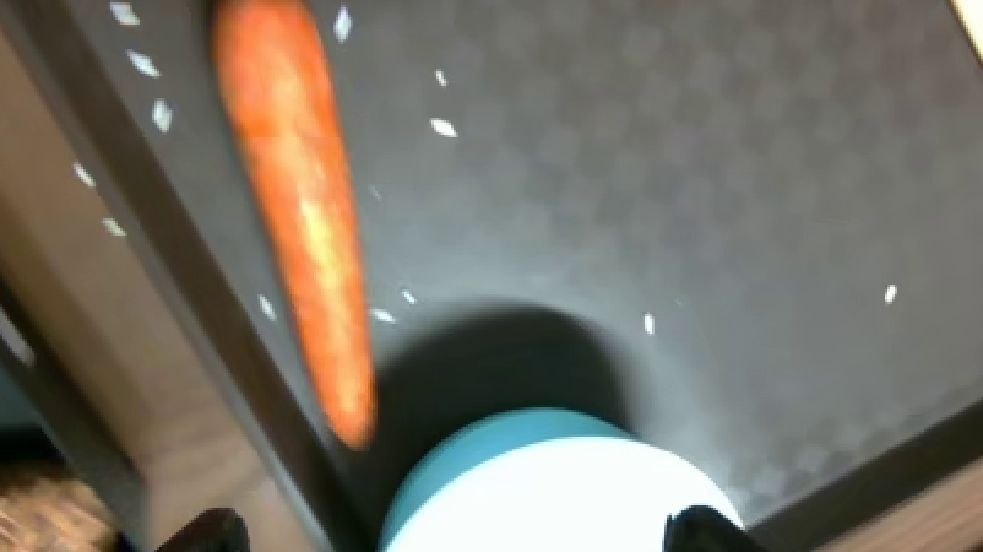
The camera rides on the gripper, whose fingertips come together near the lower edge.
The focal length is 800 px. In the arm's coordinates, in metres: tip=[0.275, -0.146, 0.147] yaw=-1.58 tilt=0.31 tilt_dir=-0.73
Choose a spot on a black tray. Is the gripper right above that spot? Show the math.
Black tray: at (734, 158)
Where the gripper would land: (355, 275)
Gap right in the image ≈ 0.124 m
Gap up in the image ≈ 0.032 m
Image right, in the arm's axes = (cos(yaw), sin(yaw)) = (cos(-1.58), sin(-1.58)) = (-0.009, -1.000)
Image up, in the arm's axes = (-sin(yaw), cos(yaw)) = (1.000, -0.009)
Move = gap right · image right + gap up · image up = 0.124 · (-0.009, -1.000) + 0.032 · (1.000, -0.009) = (0.031, -0.124) m
New position = tip + move = (0.275, -0.146) + (0.031, -0.124) = (0.306, -0.270) m
Length of the move = √(0.031² + (-0.124)²) = 0.128 m
Lined up (within 0.02 m)? 0.128 ≥ 0.02, so no
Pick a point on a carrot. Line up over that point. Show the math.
Carrot: at (275, 89)
Where the gripper would land: (355, 275)
Gap right in the image ≈ -0.020 m
Gap up in the image ≈ 0.052 m
Image right, in the arm's axes = (cos(yaw), sin(yaw)) = (cos(-1.58), sin(-1.58)) = (-0.009, -1.000)
Image up, in the arm's axes = (-sin(yaw), cos(yaw)) = (1.000, -0.009)
Move = gap right · image right + gap up · image up = -0.020 · (-0.009, -1.000) + 0.052 · (1.000, -0.009) = (0.052, 0.020) m
New position = tip + move = (0.275, -0.146) + (0.052, 0.020) = (0.327, -0.126) m
Length of the move = √(0.052² + 0.020²) = 0.056 m
Lined up before the move (within 0.02 m)? 0.056 ≥ 0.02, so no
